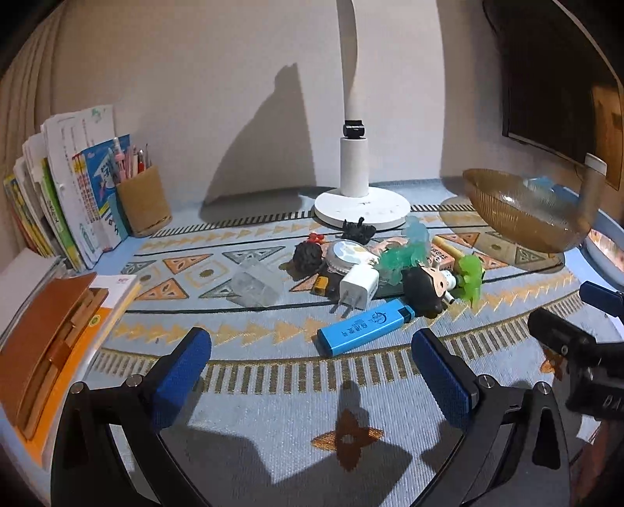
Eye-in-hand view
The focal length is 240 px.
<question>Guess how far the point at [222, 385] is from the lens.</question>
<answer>0.154 m.</answer>
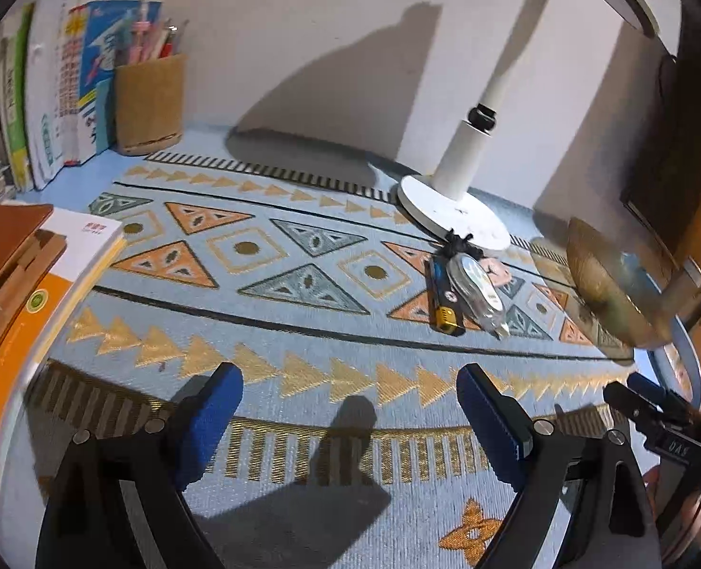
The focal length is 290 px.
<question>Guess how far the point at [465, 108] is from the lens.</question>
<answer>0.333 m.</answer>
